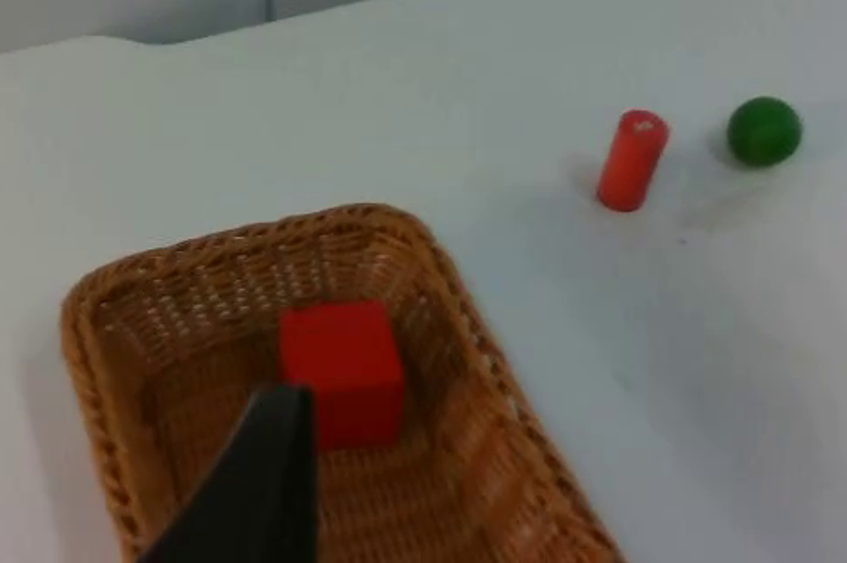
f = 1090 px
Q: How far should the jaws open to grab the red cube located at x=343, y=371? Give it in m.
A: Approx. 0.051 meters
Q: I want to know how far the green ball located at x=764, y=130 is from the camera. Give it in m.
A: Approx. 0.675 meters
Q: How much distance separates the camera from the red cylinder located at x=632, y=161? Give it in m.
A: Approx. 0.636 meters
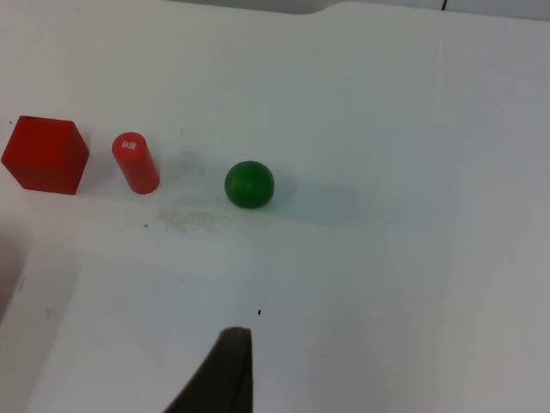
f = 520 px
Q: How far should the jaws open to grab the ball located at x=250, y=185? Give it in m.
A: Approx. 0.043 meters
Q: I want to know how far the ball located at x=250, y=185 is from the camera. Give it in m.
A: Approx. 0.455 meters
Q: How much distance separates the camera from the cube located at x=45, y=155? Give it in m.
A: Approx. 0.451 meters
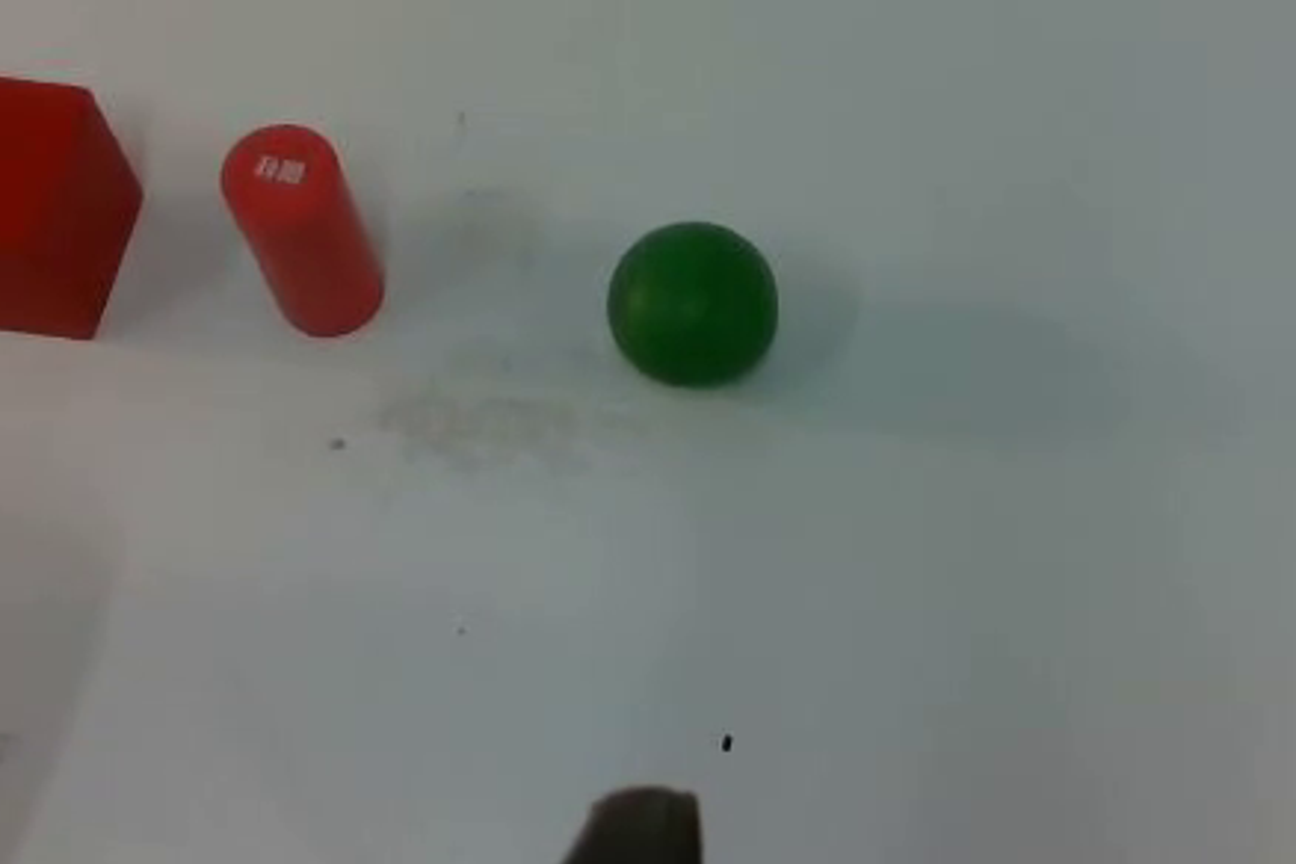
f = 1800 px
Q: I want to know how far the ball located at x=696, y=303 is from the camera. Give it in m.
A: Approx. 0.456 meters
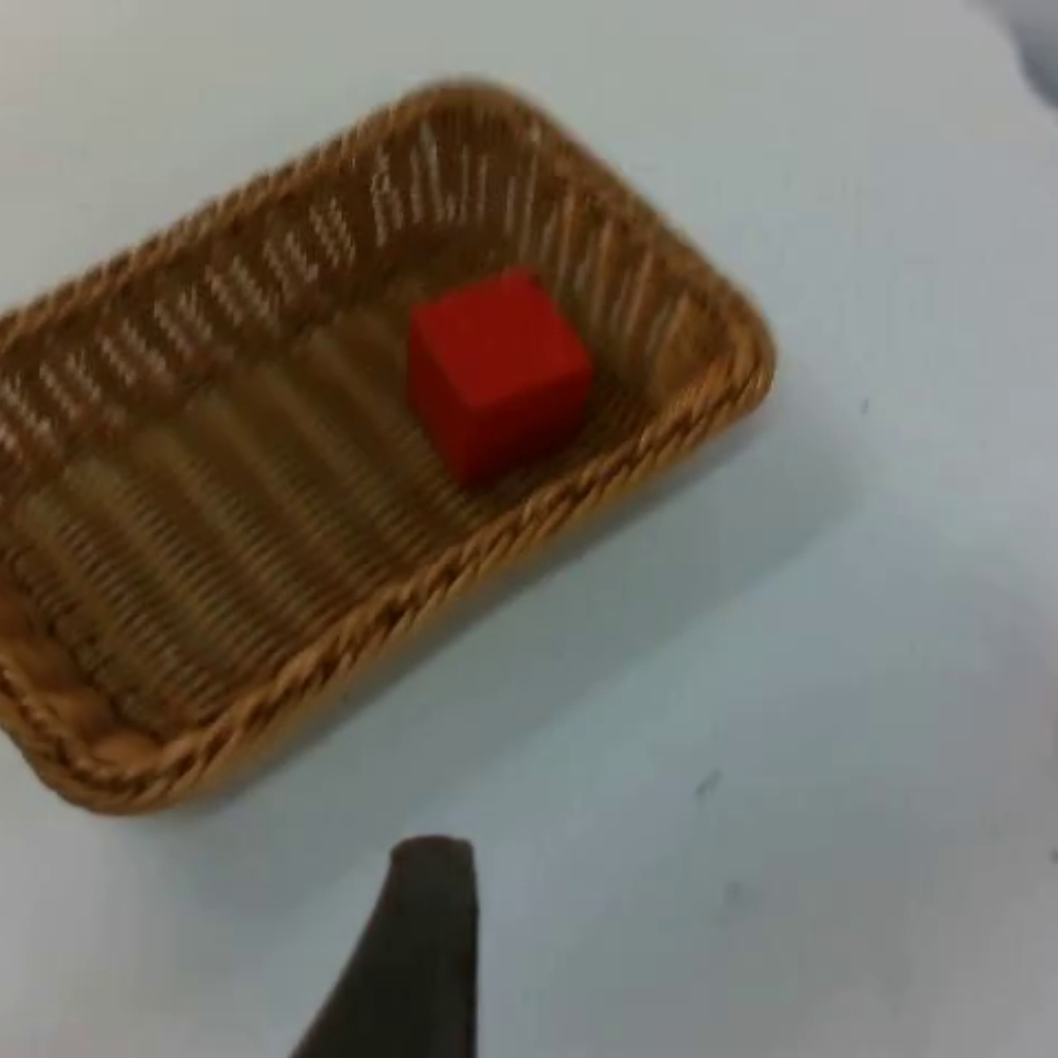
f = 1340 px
Q: I want to know how far the red cube located at x=499, y=371 is from the camera. Give it in m.
A: Approx. 0.466 meters
